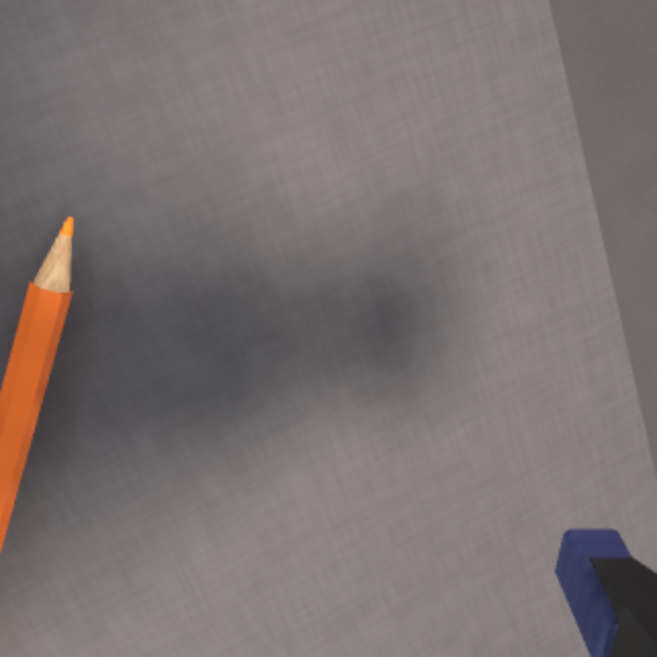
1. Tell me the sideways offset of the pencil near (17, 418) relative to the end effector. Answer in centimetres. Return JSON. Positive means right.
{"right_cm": -4.7}
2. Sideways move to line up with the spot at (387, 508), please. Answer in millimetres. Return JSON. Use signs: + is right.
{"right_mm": 28}
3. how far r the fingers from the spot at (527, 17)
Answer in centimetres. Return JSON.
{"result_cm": 12.0}
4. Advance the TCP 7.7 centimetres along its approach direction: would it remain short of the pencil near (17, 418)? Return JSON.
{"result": false}
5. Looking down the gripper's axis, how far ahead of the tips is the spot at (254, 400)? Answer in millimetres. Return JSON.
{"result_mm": 54}
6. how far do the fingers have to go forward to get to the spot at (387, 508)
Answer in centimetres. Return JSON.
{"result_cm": 5.6}
